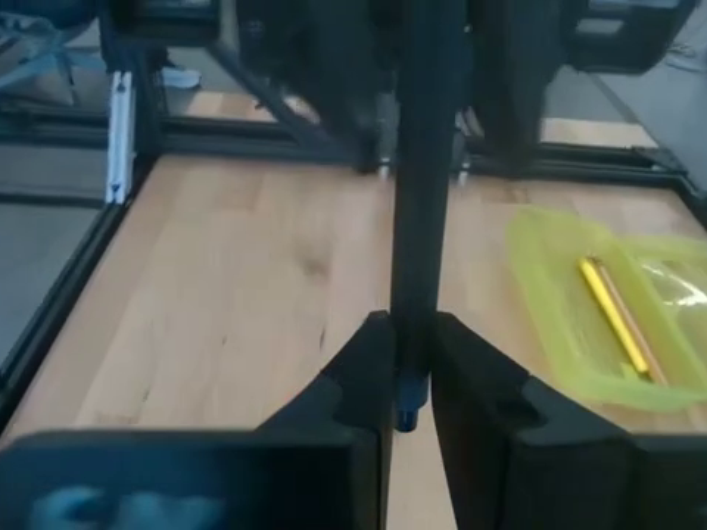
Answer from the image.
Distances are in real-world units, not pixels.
What's the distance between the spot at (x=482, y=312) and the spot at (x=488, y=304)?

1.6 cm

What's the range from the camera to the spot at (x=488, y=304)?
(A) 22.7 cm
(B) 48.5 cm

(B)

How far away from the viewer does the spot at (x=545, y=237) sit?
(A) 24.0 cm
(B) 53.2 cm
(C) 35.7 cm
(D) 16.1 cm

(B)

